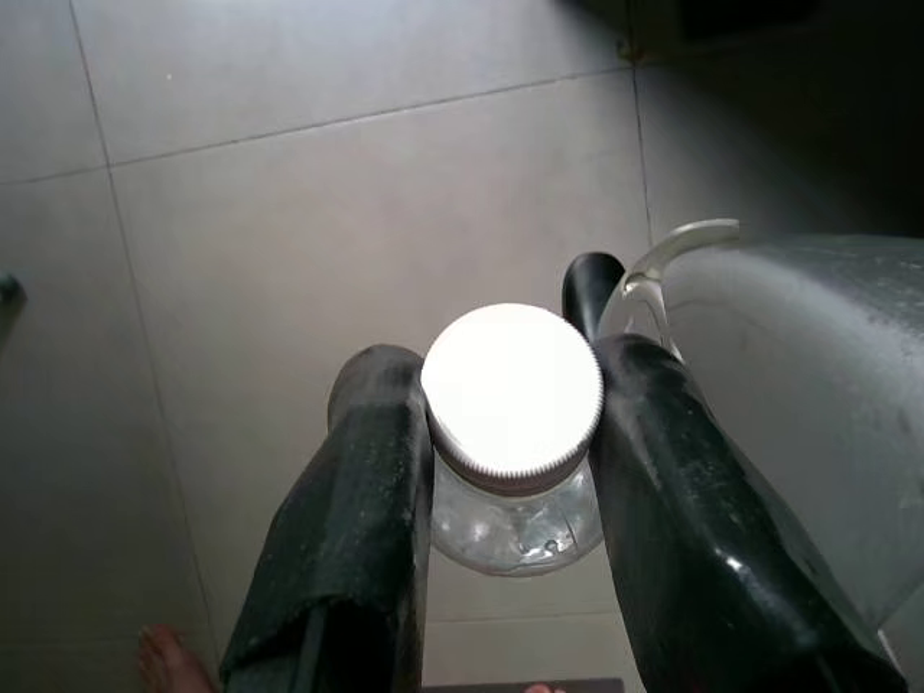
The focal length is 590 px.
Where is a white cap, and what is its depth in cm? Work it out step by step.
Location: (511, 381)
Endpoints: (497, 304), (533, 491)
Size in the image = sqrt((533 - 497)**2 + (491 - 304)**2) = 190 px
Actual size ~ 2.9 cm
Distance from the camera = focal length * actual size / size in the image = 590 * 2.9 / 190 = 9.0 cm
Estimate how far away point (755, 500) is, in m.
0.059
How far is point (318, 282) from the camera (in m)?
0.656
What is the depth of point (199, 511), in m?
0.723
